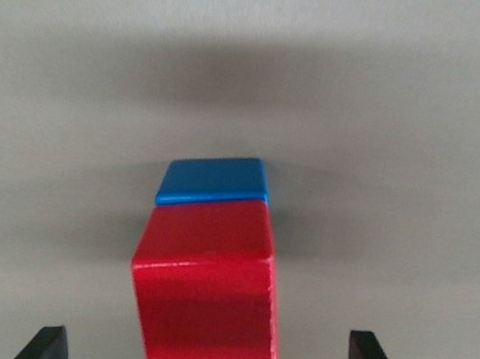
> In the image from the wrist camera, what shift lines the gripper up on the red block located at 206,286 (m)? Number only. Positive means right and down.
-0.002, -0.019
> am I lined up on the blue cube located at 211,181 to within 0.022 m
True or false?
False
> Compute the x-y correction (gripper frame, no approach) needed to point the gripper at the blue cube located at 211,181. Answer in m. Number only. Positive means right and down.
-0.003, -0.046
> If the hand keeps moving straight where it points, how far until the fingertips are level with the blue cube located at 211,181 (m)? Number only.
0.061
